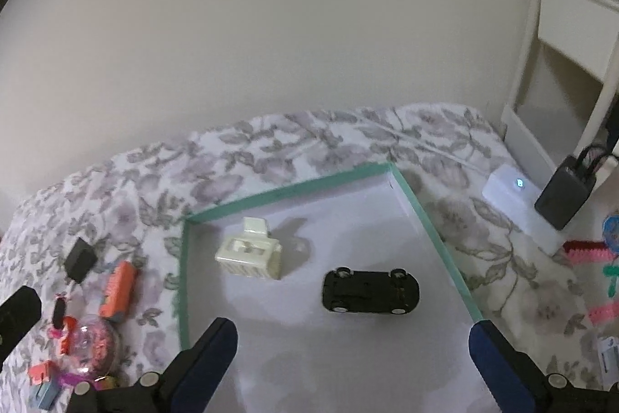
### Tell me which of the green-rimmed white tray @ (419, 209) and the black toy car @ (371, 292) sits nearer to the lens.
The black toy car.

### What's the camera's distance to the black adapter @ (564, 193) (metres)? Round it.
0.21 m.

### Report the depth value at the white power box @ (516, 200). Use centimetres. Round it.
27 cm.

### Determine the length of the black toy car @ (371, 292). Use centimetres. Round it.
8 cm.

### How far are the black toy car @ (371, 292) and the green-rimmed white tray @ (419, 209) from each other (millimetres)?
99 mm.

